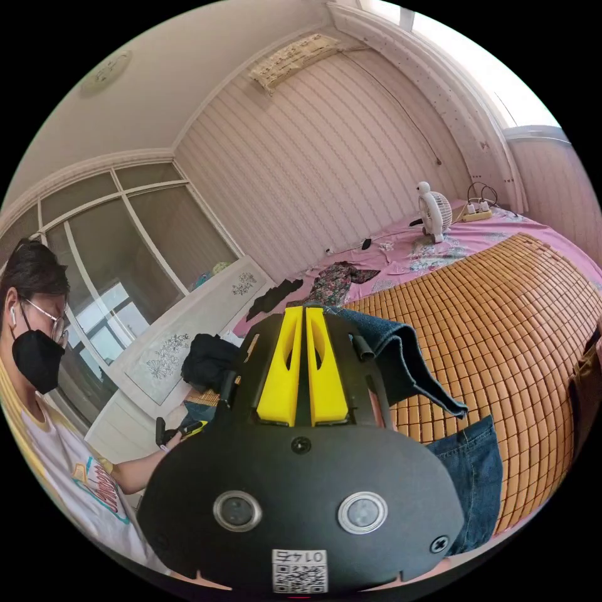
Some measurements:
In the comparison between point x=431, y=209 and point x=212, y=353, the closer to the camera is point x=431, y=209.
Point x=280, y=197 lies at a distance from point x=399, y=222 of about 4 feet.
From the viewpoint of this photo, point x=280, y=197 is 5 feet away.
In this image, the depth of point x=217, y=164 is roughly 5 feet.
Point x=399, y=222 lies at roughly 4 feet from the camera.
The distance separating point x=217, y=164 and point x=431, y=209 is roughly 7 feet.
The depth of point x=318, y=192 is 5 feet.
